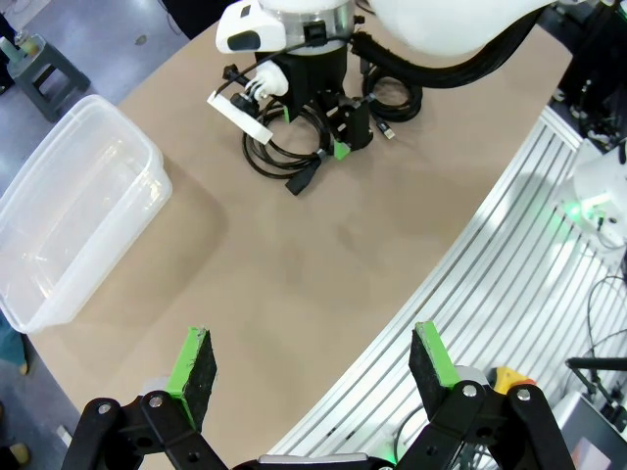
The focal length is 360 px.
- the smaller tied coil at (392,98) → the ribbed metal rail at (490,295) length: 40.3 cm
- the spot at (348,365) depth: 45.6 cm
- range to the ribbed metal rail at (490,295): 61.5 cm
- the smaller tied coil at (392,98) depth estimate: 54.5 cm
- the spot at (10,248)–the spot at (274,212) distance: 46.4 cm
